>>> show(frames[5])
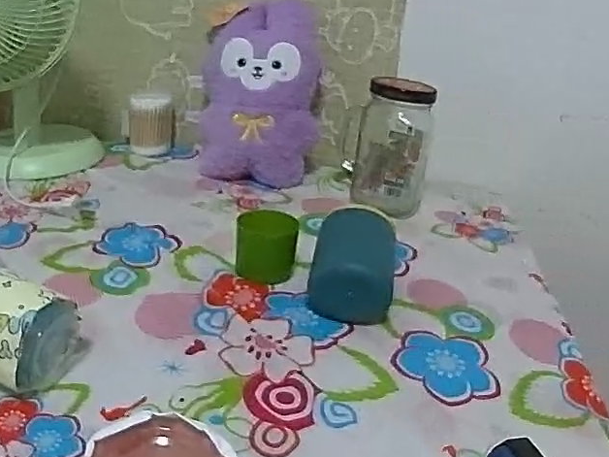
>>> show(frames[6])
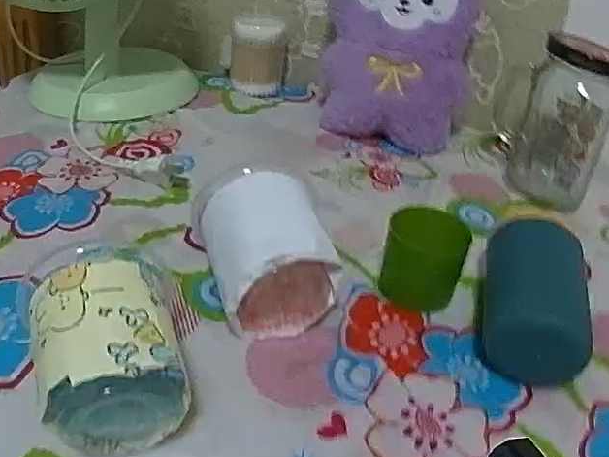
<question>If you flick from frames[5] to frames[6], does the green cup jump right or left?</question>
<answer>right</answer>
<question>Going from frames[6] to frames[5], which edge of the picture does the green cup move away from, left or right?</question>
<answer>right</answer>
